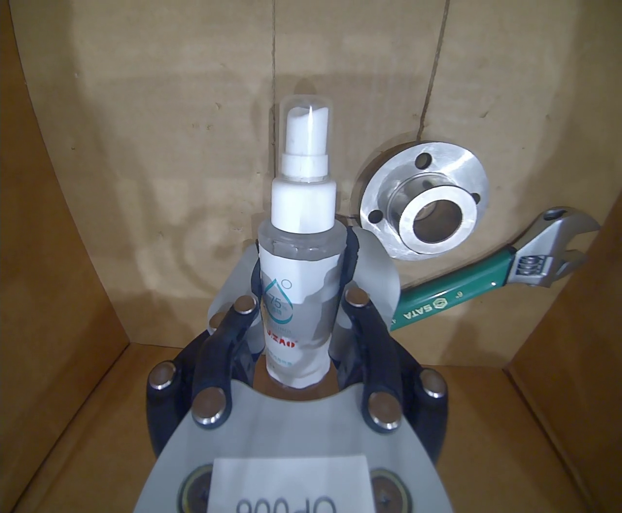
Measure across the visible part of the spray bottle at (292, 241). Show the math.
True size ≈ 3.6 cm
Opposite edges: (259, 241), (345, 241)
Apparent size = 345 - 259 = 86 px
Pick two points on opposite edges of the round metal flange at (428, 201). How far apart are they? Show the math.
True size ≈ 5.8 cm
Opposite edges: (361, 201), (487, 201)
Apparent size = 487 - 361 = 126 px
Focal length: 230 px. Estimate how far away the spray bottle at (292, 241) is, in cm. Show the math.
Distance = focal length × true size / apparent size = 230 × 3.6 / 86 = 9.6 cm
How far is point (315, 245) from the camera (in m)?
0.092
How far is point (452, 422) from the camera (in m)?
0.135
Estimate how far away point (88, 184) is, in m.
0.113
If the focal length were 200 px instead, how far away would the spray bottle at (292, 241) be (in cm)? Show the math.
Distance = focal length × true size / apparent size = 200 × 3.6 / 86 = 8.4 cm
